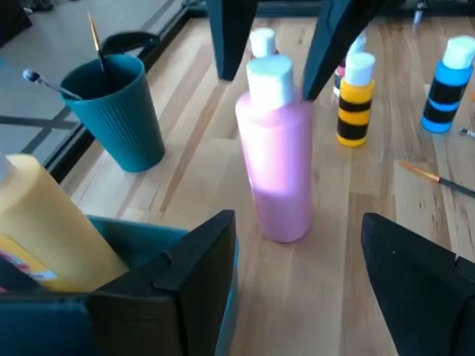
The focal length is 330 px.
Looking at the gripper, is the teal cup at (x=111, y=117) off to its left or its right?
Confirmed: left.

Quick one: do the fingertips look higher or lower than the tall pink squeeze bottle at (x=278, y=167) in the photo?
In the photo, the fingertips appear lower than the tall pink squeeze bottle at (x=278, y=167).

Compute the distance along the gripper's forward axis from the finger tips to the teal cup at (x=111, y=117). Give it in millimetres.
About 208 millimetres, forward only.

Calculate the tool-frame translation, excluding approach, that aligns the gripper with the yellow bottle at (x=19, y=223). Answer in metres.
Shift 0.148 metres left and 0.031 metres down.

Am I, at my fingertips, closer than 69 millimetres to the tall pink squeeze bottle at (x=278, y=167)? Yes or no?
no

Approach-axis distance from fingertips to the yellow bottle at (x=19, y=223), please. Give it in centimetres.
6.1 centimetres forward.

